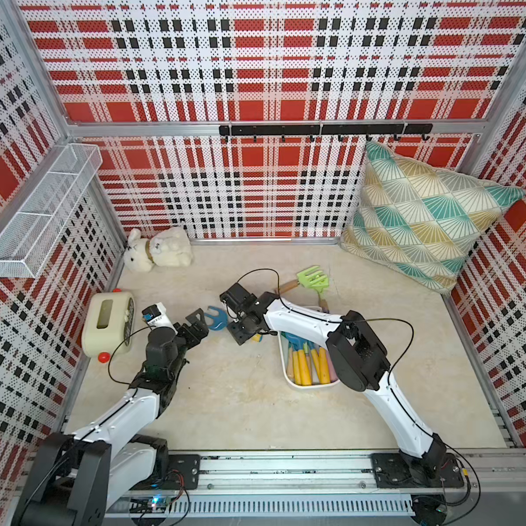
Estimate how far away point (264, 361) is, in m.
0.93
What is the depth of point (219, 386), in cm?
88.5
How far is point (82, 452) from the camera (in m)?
0.45
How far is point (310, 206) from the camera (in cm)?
119.3
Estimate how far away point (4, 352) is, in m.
0.71
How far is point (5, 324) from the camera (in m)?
0.71
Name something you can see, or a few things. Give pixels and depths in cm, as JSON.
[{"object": "cream toy radio", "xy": [108, 328], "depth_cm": 89.2}, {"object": "white plush dog toy", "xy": [172, 247], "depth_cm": 106.7}]
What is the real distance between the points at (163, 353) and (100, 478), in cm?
25.7
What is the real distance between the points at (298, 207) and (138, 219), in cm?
60.6
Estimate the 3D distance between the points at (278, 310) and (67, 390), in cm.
68.8
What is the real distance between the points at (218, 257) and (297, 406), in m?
0.60
